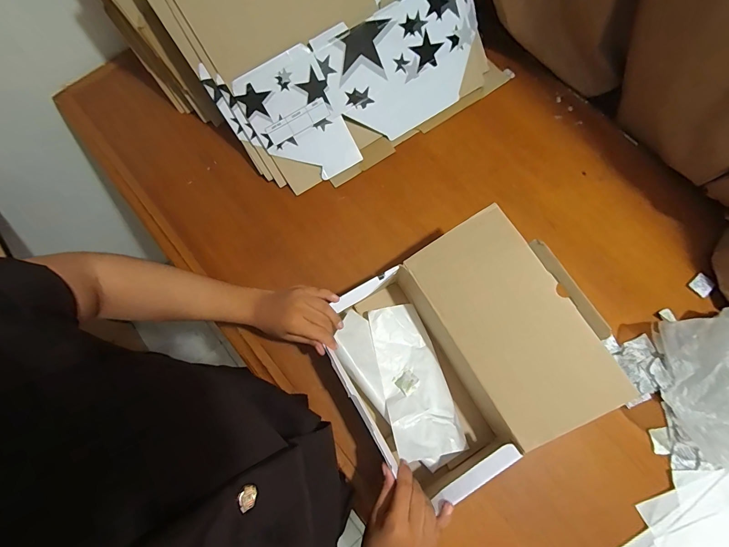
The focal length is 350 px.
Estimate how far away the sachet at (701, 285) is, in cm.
56.9
